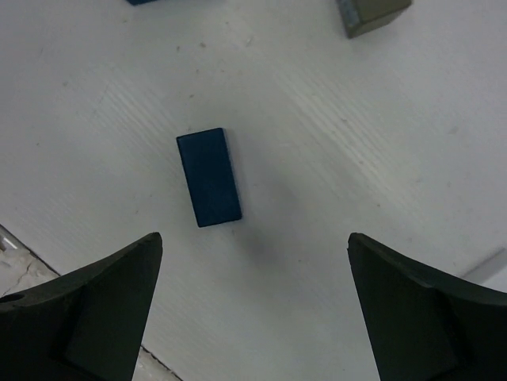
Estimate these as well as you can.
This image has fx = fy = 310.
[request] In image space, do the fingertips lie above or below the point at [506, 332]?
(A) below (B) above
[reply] (B) above
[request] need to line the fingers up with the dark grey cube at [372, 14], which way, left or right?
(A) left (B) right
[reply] (B) right
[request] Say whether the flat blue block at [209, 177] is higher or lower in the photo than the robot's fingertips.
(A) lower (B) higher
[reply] (B) higher
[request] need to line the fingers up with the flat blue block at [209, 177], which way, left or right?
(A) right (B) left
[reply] (B) left
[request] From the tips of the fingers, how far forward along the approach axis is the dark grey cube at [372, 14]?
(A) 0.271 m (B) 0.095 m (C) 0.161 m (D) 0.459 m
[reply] (B) 0.095 m
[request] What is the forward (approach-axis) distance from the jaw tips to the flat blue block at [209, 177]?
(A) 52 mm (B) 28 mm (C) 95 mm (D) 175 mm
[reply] (A) 52 mm
